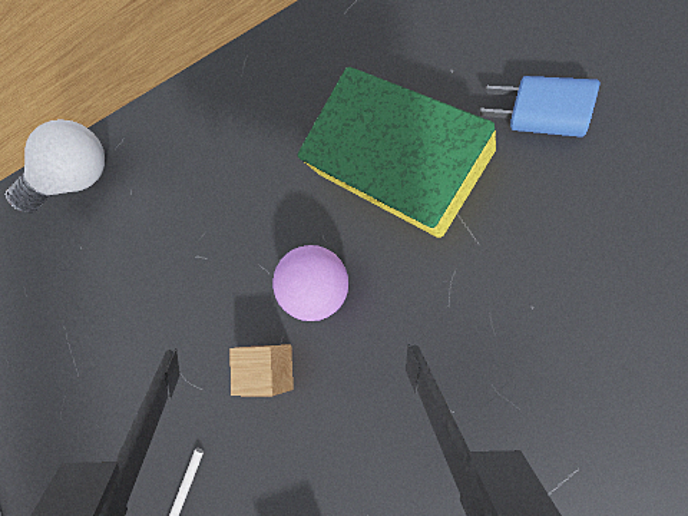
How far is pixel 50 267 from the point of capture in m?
0.355

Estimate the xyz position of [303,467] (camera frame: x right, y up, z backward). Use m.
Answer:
(-0.024, -0.124, -0.260)

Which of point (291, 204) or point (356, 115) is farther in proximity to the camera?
point (291, 204)

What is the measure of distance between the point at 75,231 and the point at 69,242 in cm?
1.1

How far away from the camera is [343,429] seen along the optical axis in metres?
0.255

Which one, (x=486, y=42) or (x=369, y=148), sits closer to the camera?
(x=369, y=148)

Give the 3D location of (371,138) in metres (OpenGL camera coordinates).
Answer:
(0.014, 0.064, -0.238)

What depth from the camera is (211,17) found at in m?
1.320

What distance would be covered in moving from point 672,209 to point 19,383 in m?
0.461

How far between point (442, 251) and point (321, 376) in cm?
10.1

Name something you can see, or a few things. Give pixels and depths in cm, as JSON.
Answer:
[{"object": "ball", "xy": [310, 283], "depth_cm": 23.0}, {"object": "charger", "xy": [549, 105], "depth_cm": 22.7}, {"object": "bulb", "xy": [56, 164], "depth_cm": 30.3}, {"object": "cube", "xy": [261, 370], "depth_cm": 24.7}, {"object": "sponge", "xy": [399, 149], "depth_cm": 23.2}]

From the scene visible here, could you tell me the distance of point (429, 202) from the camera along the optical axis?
8.78 inches

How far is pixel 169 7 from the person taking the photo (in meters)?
1.386

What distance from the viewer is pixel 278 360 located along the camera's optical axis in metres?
0.255

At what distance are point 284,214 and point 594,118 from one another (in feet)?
0.582

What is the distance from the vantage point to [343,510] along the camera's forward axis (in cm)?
24.9

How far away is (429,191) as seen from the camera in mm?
224
